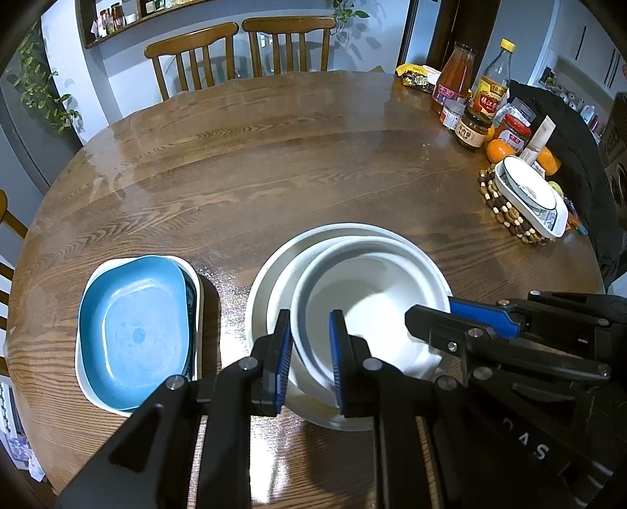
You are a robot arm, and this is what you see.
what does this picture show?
a black gripper is reaching over a brown wooden table toward a stack of white bowls, with some blue and white dishes off to the left.
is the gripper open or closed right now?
it's open, with a gap between the two fingers.
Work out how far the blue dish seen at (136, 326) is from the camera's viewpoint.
173 millimetres from the camera.
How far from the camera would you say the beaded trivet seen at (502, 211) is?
About 271 millimetres from the camera.
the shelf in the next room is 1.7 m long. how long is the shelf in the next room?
it's 1.7 m long.
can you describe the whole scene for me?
it's a dark wooden dining table seen from above, with stacked white bowls in the middle and a blue dish on top of a white one to the left. bottles, jars and some orange fruit are crowded at the far right, and wooden chairs stand around the table. black gripper fingers with blue inner pads come in from the bottom.
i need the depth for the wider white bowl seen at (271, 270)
Roughly 157 millimetres from the viewpoint.
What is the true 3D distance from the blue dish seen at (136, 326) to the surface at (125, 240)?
Around 124 millimetres.
